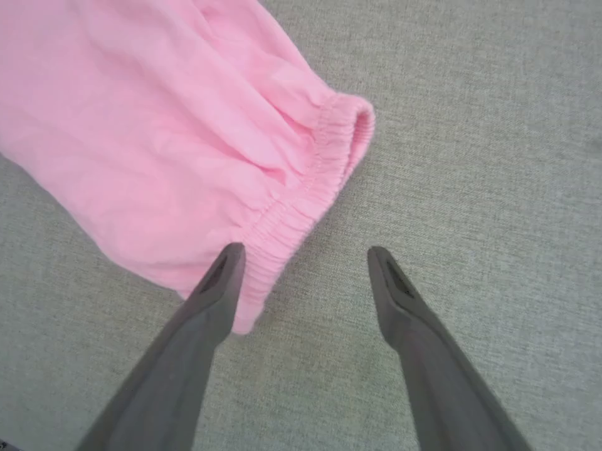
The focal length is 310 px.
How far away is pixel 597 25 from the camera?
15.4 cm

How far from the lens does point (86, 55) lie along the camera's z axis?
168 mm

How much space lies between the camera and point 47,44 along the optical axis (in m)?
0.173

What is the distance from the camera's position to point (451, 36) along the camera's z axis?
15.8cm

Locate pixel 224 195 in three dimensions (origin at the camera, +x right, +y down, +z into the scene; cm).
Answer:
(-3.4, -1.4, 13.9)

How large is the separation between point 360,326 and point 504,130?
0.368ft

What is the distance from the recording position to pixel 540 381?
126 millimetres

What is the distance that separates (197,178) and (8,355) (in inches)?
5.62

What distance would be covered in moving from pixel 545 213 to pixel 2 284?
0.275m

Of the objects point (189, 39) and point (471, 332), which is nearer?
point (471, 332)

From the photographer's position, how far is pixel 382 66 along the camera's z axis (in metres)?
0.157

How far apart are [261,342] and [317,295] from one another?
0.108 feet

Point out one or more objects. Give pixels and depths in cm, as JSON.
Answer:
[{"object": "waistband", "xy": [307, 188], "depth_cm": 13.7}]

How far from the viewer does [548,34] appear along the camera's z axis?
15.4 centimetres

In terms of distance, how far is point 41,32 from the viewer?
17.4cm

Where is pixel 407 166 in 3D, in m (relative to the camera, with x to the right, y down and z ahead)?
(0.049, -0.027, 0.145)

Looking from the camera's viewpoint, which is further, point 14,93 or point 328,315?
point 14,93

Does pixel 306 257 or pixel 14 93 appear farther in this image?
pixel 14 93
